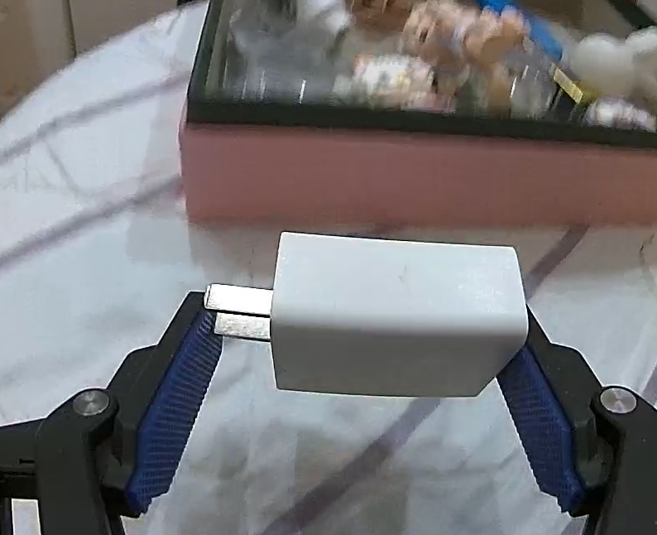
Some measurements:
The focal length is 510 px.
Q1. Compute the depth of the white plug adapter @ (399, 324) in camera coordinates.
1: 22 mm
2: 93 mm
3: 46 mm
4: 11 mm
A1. 2

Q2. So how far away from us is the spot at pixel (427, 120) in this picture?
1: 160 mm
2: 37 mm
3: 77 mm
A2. 1

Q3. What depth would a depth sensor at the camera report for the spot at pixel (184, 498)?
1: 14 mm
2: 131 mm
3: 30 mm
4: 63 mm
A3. 2

